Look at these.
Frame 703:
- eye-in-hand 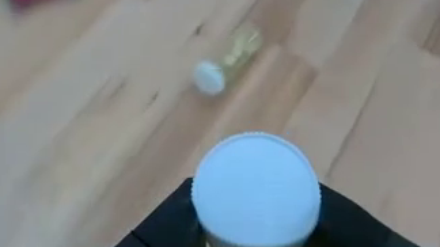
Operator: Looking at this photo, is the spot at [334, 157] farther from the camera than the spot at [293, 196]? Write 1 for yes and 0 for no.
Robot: 1
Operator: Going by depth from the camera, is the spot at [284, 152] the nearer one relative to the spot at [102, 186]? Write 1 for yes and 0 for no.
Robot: 1
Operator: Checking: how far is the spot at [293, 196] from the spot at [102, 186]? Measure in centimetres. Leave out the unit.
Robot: 23.0
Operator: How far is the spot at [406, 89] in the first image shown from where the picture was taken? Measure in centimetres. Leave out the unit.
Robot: 37.5
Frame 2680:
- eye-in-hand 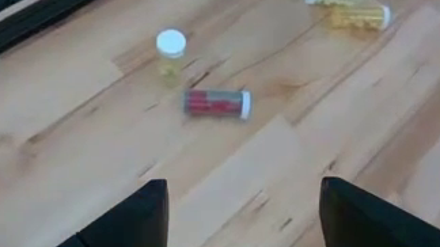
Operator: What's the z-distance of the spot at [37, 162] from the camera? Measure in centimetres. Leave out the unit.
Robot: 39.0
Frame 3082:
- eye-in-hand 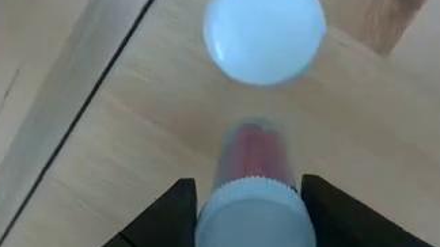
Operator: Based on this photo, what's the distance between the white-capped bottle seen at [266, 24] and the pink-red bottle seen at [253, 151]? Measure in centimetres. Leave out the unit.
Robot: 3.2
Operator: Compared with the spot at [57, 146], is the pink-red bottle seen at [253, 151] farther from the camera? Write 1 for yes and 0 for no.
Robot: 0
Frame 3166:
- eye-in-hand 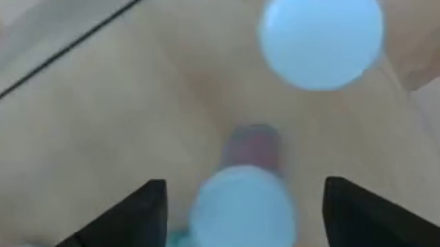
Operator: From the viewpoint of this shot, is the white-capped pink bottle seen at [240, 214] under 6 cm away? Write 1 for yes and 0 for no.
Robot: 0
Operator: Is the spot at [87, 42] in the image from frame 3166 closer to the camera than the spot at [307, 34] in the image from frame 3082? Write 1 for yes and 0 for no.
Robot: 0
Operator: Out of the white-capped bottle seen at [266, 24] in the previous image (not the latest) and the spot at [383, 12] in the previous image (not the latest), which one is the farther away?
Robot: spot at [383, 12] in the previous image (not the latest)
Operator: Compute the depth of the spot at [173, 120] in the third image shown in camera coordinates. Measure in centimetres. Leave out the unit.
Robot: 21.2
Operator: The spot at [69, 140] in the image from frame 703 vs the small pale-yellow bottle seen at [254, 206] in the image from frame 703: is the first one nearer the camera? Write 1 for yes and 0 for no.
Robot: 0
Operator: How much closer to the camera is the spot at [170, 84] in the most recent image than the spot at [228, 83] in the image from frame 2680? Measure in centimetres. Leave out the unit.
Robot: 29.2
